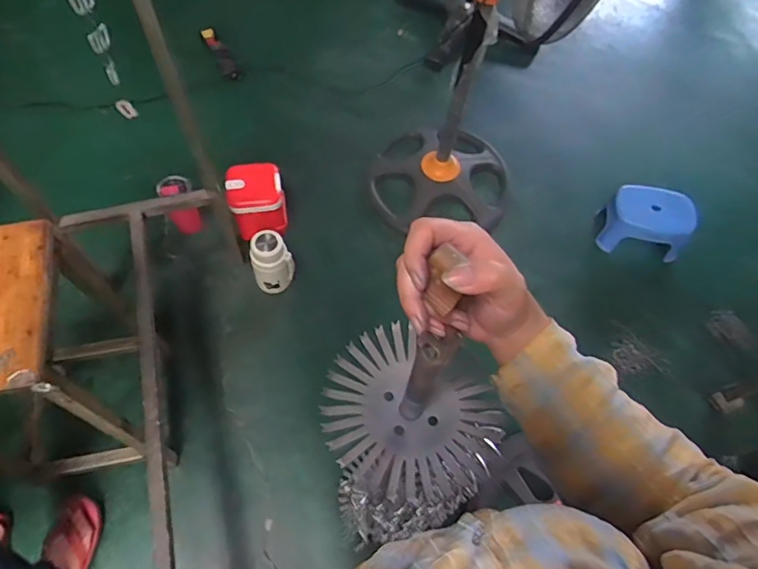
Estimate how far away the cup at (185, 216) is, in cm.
158.3
